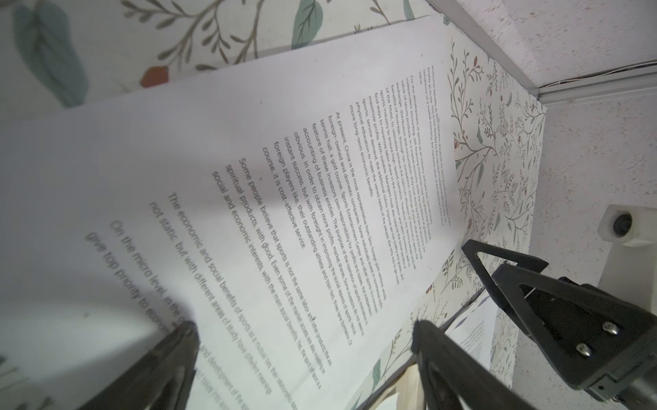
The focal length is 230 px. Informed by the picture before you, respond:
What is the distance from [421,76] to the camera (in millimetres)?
185

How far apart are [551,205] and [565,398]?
0.43 m

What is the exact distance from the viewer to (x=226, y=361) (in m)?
0.11

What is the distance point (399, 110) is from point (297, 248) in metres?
0.12

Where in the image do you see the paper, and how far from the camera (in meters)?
(248, 177), 0.107 meters

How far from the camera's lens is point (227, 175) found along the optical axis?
102mm

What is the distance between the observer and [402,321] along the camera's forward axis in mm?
208

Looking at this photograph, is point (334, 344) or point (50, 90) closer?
point (50, 90)

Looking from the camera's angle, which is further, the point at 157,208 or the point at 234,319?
the point at 234,319

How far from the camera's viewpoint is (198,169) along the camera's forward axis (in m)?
0.09

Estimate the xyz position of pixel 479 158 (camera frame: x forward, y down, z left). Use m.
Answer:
(0.282, -0.052, -0.209)

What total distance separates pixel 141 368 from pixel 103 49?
94 millimetres

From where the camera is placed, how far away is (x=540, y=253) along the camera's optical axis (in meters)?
0.56

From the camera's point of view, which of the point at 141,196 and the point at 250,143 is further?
the point at 250,143

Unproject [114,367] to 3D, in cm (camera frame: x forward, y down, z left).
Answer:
(8.4, 5.7, 7.2)

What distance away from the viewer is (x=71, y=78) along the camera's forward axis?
0.07 meters

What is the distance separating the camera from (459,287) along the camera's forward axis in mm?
283

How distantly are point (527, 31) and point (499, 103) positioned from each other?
0.380 ft
